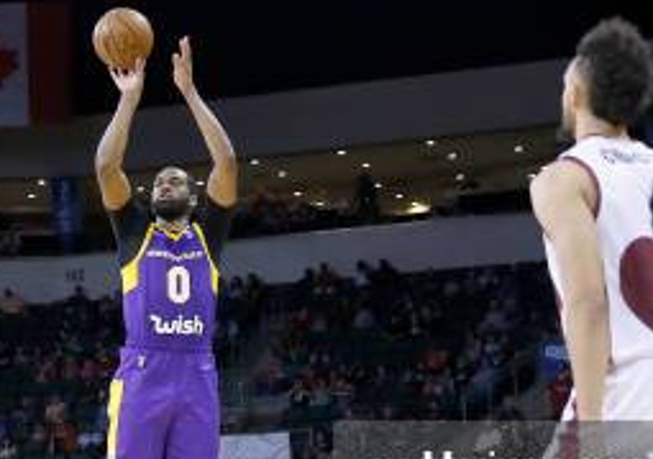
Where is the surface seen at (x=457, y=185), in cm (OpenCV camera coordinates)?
(271, -90, 3947)

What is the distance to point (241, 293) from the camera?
3190 centimetres

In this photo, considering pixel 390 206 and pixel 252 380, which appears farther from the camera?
pixel 390 206

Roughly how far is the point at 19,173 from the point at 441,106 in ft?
26.1

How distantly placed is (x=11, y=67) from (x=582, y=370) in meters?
29.3

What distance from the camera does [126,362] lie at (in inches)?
287

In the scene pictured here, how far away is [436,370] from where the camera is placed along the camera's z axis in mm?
27699

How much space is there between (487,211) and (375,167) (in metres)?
5.24

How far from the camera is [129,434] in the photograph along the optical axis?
23.6 feet

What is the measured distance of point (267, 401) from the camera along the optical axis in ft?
89.9

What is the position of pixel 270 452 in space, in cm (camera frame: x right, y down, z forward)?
(-76, 300, 2524)

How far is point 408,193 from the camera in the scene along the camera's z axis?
1552 inches

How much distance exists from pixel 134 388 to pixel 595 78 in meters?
2.93

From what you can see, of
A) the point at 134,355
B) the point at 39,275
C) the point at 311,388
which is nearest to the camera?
the point at 134,355

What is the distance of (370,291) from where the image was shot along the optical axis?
31.2 m

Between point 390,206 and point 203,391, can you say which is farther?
point 390,206

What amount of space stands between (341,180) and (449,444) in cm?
1856

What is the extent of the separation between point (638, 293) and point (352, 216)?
28.9 metres

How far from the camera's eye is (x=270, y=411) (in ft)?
88.9

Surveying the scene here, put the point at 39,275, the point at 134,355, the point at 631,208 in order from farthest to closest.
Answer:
1. the point at 39,275
2. the point at 134,355
3. the point at 631,208

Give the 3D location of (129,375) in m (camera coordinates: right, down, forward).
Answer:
(-0.76, 0.57, 7.25)

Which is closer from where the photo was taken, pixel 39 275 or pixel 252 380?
pixel 252 380

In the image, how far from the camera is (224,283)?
33010mm
